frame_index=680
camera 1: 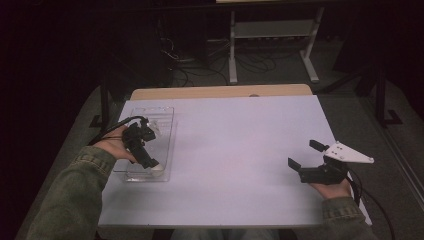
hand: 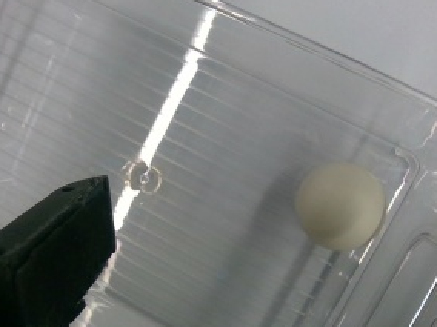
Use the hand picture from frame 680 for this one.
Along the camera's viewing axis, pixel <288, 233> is 17.6 cm out.
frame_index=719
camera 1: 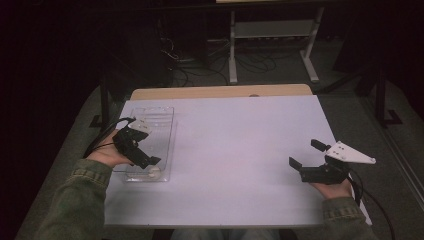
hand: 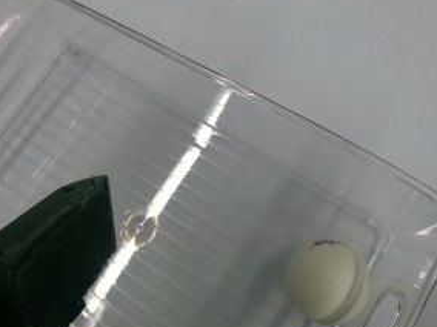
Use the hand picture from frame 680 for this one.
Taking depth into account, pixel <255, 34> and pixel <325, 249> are 12.0 cm apart.
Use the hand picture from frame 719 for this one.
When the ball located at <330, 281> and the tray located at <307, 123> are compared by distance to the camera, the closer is the ball.
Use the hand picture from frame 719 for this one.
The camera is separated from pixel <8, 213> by 22.3 cm.
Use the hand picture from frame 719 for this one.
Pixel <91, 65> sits 24.0 cm from the camera.
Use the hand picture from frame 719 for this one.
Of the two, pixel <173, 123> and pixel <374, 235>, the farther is pixel <173, 123>.
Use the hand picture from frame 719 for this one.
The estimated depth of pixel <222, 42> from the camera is 22.8 cm.
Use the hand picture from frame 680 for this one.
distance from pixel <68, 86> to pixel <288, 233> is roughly 14.9 cm
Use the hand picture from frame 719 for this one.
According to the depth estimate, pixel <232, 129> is 21.2 cm from the camera.
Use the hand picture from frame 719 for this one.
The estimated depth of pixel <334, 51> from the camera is 21.3 cm.
